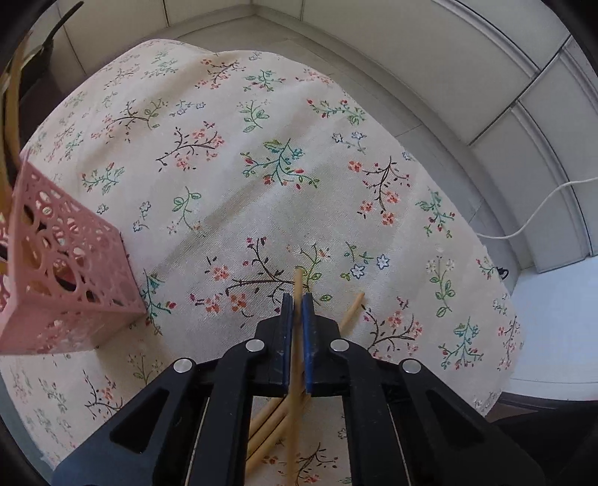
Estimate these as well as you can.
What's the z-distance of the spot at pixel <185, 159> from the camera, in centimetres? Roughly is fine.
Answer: 15 cm
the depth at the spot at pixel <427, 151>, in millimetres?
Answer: 531 mm
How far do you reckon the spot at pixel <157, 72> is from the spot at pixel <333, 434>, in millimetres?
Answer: 367 mm
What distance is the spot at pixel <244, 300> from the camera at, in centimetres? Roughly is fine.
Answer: 13 cm
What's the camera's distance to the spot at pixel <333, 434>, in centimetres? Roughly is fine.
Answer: 11 cm
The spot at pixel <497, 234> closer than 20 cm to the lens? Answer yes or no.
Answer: No
